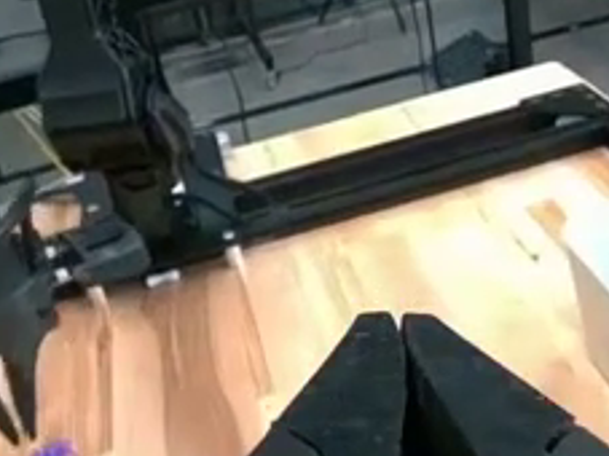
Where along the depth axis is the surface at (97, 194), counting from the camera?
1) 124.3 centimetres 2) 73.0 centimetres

2

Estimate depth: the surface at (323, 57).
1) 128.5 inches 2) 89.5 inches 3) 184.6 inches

1

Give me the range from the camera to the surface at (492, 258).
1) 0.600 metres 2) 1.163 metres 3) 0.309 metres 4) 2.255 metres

1

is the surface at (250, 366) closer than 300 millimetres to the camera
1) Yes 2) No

2

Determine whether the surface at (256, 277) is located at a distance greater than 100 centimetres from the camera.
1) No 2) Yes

1

